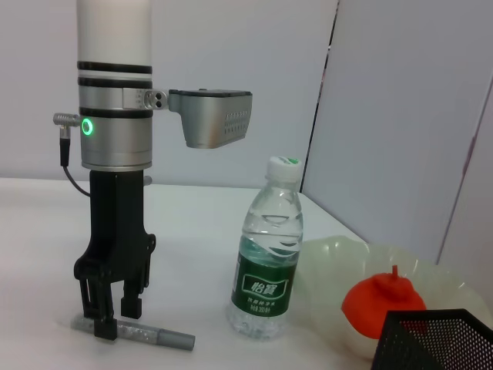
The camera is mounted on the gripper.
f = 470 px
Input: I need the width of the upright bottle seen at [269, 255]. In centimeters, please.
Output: Around 5.8 cm across.
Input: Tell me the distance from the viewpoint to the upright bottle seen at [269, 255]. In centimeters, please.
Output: Estimated at 43.5 cm.
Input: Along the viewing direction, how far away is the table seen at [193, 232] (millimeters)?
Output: Maybe 687 mm.
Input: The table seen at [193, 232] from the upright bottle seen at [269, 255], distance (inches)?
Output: About 10.7 in.
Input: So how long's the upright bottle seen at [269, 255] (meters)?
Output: close to 0.178 m
